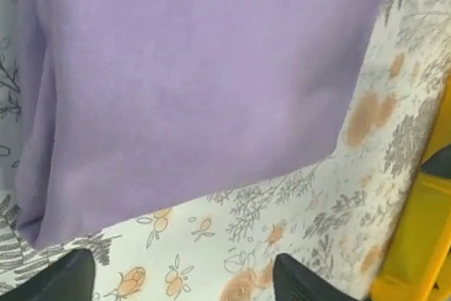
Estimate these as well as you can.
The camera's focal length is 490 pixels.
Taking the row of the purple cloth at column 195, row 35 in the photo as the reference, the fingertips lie below it.
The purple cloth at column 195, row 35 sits 18.6 cm from the camera.
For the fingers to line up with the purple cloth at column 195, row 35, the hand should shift 0.5 cm right.
